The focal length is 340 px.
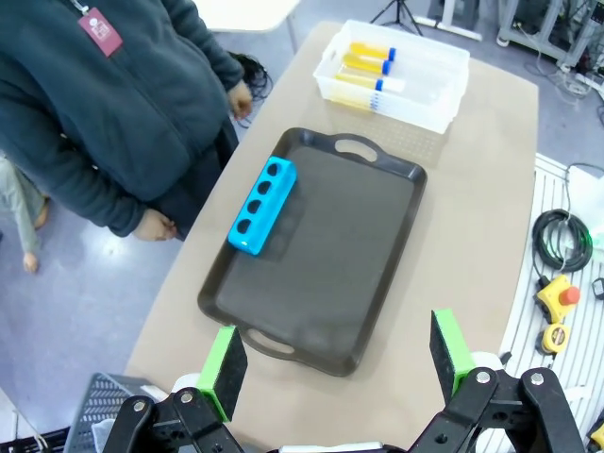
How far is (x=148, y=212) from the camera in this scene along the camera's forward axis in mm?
704

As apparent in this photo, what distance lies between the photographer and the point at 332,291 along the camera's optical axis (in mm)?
557

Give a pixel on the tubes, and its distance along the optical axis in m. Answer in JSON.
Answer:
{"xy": [364, 64], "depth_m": 0.698}

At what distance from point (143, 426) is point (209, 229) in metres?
0.562

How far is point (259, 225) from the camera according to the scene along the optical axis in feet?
1.836

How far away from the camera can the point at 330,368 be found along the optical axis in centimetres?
50.1

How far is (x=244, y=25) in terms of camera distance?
0.839 meters

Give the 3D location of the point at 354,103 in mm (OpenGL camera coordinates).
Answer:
(103, 268, -677)

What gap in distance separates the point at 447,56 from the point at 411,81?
4.20 inches

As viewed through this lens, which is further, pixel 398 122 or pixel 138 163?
pixel 398 122

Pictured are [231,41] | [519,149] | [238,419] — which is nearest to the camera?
[238,419]

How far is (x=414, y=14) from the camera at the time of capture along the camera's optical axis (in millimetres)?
1917

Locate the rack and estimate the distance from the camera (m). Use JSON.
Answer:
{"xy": [260, 204], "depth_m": 0.573}

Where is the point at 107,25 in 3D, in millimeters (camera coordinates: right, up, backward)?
(-321, 334, -419)

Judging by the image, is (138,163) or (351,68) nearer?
(138,163)

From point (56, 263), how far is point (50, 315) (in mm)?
323

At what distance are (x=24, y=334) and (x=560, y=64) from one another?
388.7 centimetres

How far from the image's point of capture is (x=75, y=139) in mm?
510

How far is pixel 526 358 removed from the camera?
0.588 metres
